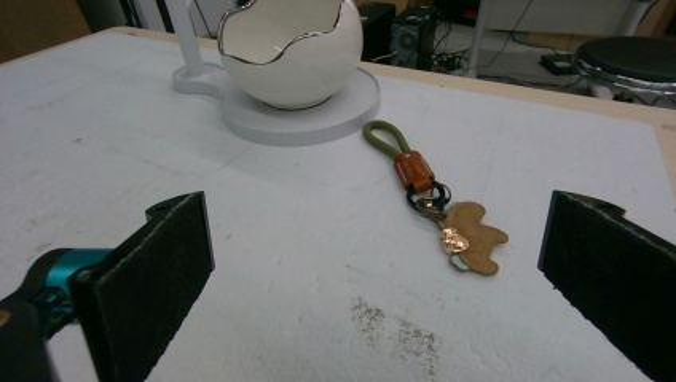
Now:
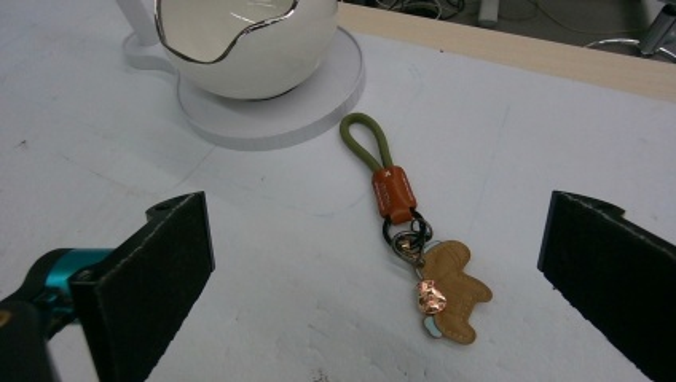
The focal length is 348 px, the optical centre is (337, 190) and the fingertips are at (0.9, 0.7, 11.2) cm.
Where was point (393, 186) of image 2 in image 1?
[413, 165]
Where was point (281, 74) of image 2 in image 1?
[315, 83]
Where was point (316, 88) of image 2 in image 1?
[341, 103]
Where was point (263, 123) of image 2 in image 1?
[298, 124]
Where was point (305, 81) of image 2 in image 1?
[332, 97]
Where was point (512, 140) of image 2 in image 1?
[508, 141]
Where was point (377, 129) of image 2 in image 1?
[395, 130]
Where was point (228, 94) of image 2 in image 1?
[270, 99]
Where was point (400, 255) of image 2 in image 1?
[424, 213]
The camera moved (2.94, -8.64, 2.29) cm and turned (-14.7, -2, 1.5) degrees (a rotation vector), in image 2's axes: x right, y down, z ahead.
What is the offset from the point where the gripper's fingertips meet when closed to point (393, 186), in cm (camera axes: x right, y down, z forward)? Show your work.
Match in image 1: (413, 165)
Lens distortion: small
Without the rotation = (413, 165) rotated by (14.7, 2, -1.5) degrees = (428, 68)
Parallax in y = 68 − 186 = -118 px
Pixels from centre = 68 − 190 = -122 px
Depth = (focal length × move down − pixels from centre × move ahead) / parallax = (348 × (-8.64) − (-122) × 2.29) / (-118) = (-3006.72 − (-279.38)) / (-118) = -2727.34 / (-118) = 23.1 cm
Right of the camera = (x − centre x) × depth / focal length = (393 − 337) × 23.1 / 348 = 3.7 cm
Down from the camera = (y − centre y) × depth / focal length = (186 − 190) × 23.1 / 348 = -0.3 cm
From the fingertips = (right, down, depth) − fingertips = (3.7, -0.3, 23.1) − (0.9, 0.7, 11.2) = (2.8, -1.0, 11.9) cm
Would closing now pinch that exact spot? no
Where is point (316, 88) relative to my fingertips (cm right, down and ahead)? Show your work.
Match in image 1: (341, 103)
Lens distortion: small
Without the rotation = (341, 103) rotated by (14.7, 2, -1.5) degrees = (351, -1)
Parallax in y = -1 − 88 = -89 px
Pixels from centre = -1 − 190 = -191 px
Depth = (focal length × move down − pixels from centre × move ahead) / parallax = (348 × (-8.64) − (-191) × 2.29) / (-89) = (-3006.72 − (-437.39)) / (-89) = -2569.33 / (-89) = 28.9 cm
Right of the camera = (x − centre x) × depth / focal length = (316 − 337) × 28.9 / 348 = -1.7 cm
Down from the camera = (y − centre y) × depth / focal length = (88 − 190) × 28.9 / 348 = -8.5 cm
From the fingertips = (right, down, depth) − fingertips = (-1.7, -8.5, 28.9) − (0.9, 0.7, 11.2) = (-2.6, -9.2, 17.7) cm
Would closing now pinch that exact spot? no
